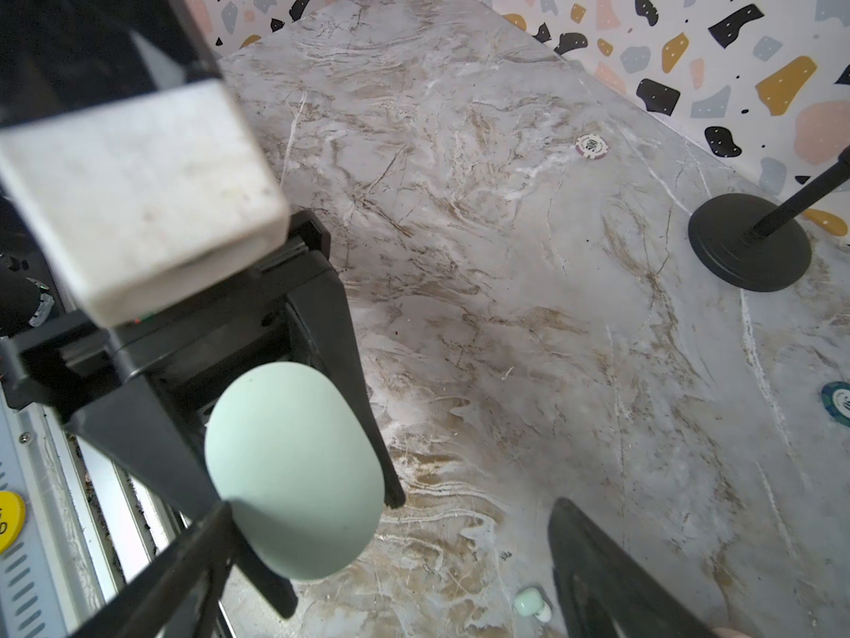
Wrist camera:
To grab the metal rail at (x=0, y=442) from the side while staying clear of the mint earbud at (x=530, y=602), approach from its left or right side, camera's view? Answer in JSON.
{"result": "left"}
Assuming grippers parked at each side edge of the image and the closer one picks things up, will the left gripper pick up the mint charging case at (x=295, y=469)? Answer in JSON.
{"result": "yes"}
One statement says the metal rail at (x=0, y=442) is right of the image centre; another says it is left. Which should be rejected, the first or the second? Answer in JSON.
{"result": "the first"}
